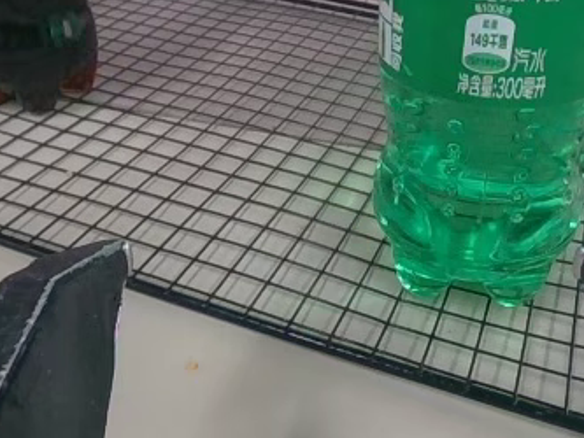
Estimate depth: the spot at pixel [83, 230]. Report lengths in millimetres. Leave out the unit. 230
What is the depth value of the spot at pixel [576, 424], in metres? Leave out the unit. 0.176
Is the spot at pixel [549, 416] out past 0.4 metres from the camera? No.
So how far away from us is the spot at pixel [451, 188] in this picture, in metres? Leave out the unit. 0.193
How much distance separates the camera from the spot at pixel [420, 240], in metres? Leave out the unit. 0.203
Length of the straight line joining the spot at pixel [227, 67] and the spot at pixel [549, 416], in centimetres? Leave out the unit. 22.8
